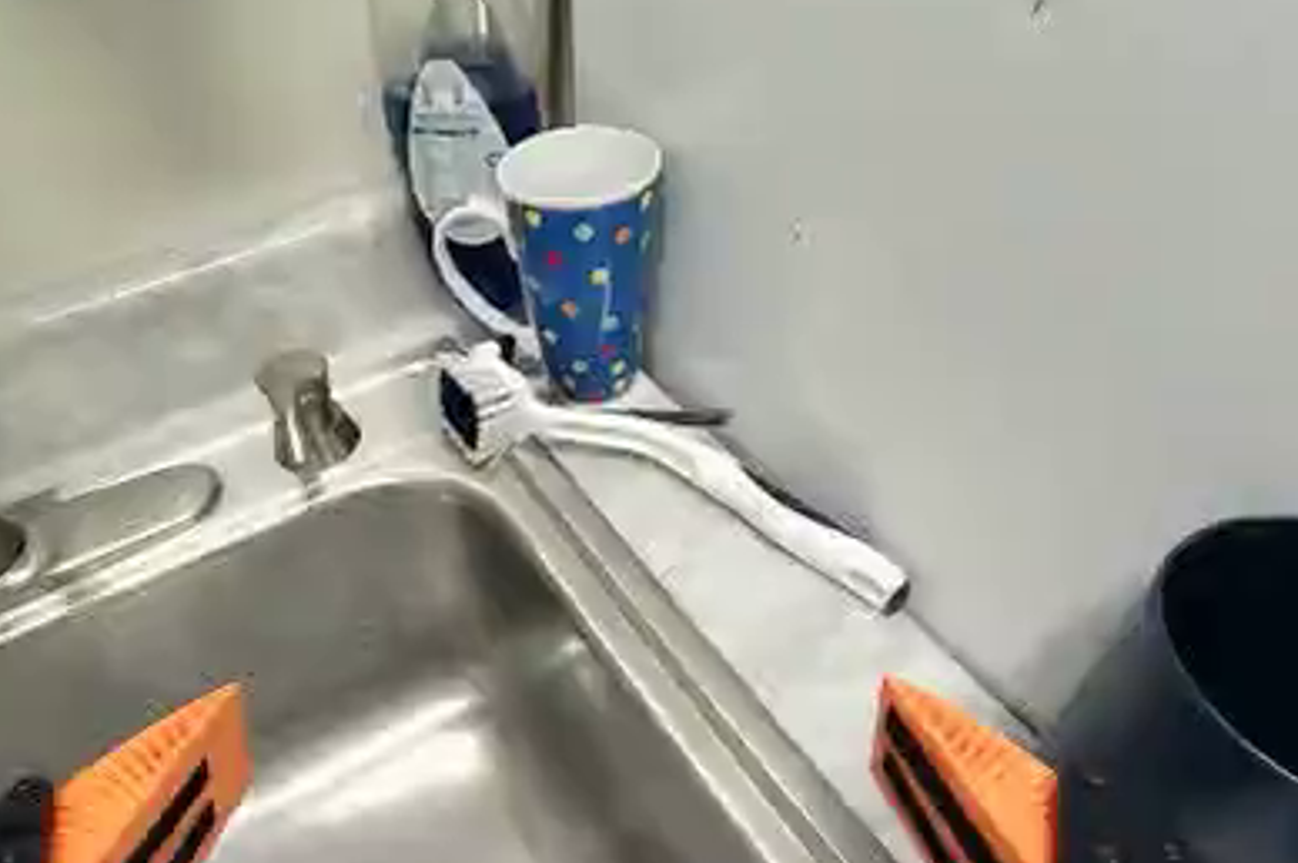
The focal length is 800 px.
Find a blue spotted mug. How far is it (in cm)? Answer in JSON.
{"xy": [590, 285], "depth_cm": 43.9}
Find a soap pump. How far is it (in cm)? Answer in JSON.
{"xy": [306, 413], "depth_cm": 47.3}
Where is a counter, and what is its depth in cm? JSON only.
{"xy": [707, 570], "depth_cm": 42.3}
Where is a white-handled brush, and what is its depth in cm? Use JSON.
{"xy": [707, 480], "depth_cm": 44.1}
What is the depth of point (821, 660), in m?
0.38
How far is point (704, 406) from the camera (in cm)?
49.7
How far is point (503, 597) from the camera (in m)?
0.49
